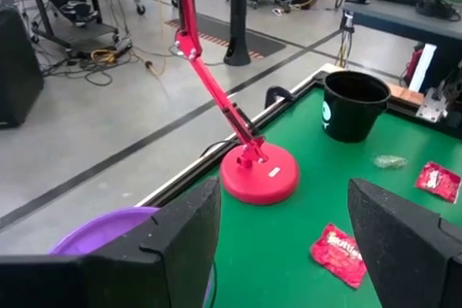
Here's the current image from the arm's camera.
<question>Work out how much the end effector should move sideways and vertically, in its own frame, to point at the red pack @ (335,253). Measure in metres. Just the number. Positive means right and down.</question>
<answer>[0.108, 0.275]</answer>
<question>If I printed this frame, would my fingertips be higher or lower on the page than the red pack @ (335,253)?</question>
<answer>higher</answer>
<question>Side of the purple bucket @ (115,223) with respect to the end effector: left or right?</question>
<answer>left</answer>
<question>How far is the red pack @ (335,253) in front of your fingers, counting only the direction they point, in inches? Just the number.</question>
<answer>11.5</answer>
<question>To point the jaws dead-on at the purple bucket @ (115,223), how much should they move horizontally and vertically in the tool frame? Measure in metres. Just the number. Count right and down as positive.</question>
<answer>[-0.174, 0.162]</answer>
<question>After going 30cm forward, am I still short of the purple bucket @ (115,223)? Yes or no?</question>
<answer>no</answer>
